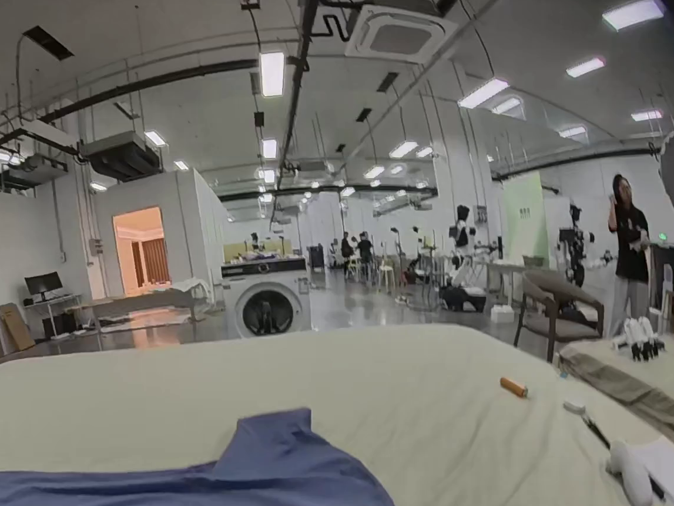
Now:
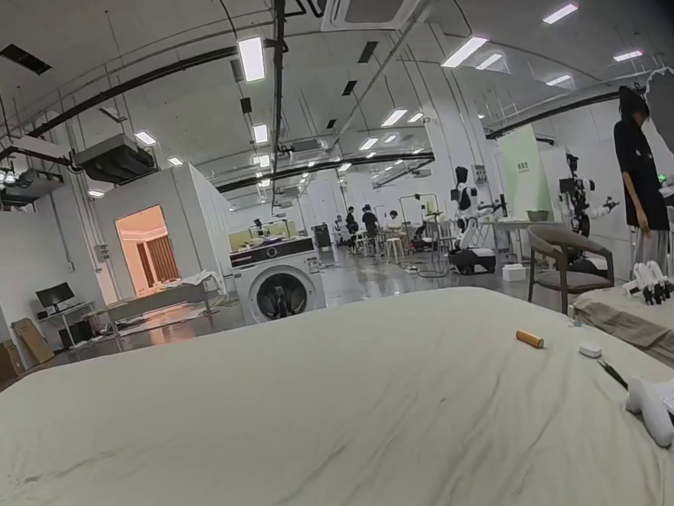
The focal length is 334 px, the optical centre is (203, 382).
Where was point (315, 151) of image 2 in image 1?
[321, 173]
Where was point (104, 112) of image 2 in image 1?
[118, 107]
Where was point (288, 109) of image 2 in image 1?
[300, 128]
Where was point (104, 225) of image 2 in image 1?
[101, 219]
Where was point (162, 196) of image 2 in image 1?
[163, 198]
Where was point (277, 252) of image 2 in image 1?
[269, 268]
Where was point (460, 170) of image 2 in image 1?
[462, 209]
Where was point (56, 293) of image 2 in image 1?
[44, 281]
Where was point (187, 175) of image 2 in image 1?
[190, 180]
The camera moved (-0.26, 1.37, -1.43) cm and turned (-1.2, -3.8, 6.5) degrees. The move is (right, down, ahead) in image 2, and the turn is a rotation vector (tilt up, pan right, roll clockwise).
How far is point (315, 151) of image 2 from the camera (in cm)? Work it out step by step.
Match in image 1: (321, 173)
Lens distortion: too large to triangulate
Depth by eye: about 727.3 cm
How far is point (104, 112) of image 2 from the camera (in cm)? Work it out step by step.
Match in image 1: (118, 107)
Lens distortion: too large to triangulate
Depth by eye: about 600.1 cm
